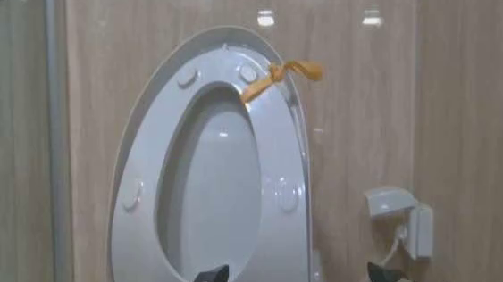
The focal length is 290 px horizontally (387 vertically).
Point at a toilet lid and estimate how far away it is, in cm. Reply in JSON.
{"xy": [211, 193], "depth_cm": 58.5}
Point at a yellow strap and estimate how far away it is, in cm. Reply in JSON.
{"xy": [310, 69], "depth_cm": 56.3}
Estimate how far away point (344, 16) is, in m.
0.813
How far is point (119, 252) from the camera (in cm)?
52.4
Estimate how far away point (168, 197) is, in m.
0.559
